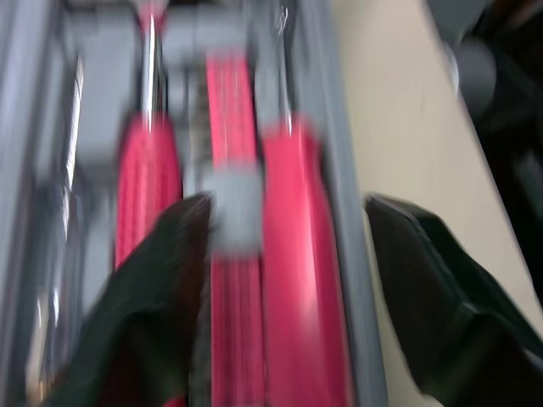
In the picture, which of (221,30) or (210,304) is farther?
(221,30)

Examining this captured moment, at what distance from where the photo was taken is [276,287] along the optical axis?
0.314 feet

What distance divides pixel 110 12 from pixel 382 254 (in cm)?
14.2

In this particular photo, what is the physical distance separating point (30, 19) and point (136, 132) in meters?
0.069

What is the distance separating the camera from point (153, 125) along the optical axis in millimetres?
118

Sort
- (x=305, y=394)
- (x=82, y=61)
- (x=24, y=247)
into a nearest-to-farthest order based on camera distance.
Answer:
(x=305, y=394)
(x=24, y=247)
(x=82, y=61)

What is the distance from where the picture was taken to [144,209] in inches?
4.11

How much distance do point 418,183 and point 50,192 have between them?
0.135 meters

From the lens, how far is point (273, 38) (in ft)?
0.447

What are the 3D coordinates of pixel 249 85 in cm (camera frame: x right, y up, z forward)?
(-0.8, 4.4, 12.5)

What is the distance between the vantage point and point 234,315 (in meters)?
0.099

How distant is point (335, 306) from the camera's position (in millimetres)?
92

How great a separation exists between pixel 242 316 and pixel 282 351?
0.051 ft

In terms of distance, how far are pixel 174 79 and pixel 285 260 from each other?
0.084 m

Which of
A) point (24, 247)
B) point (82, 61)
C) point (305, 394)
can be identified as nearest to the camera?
point (305, 394)

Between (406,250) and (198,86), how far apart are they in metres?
0.097

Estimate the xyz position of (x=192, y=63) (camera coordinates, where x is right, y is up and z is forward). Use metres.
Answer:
(-0.030, 0.054, 0.130)

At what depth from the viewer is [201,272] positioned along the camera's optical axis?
9.3cm

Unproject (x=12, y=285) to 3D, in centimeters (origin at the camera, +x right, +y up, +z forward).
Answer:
(-7.9, -2.6, 10.2)

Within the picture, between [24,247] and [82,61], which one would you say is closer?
[24,247]

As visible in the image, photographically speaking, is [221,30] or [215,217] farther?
[221,30]

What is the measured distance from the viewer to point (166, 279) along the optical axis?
61mm

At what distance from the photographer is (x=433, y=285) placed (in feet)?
0.209
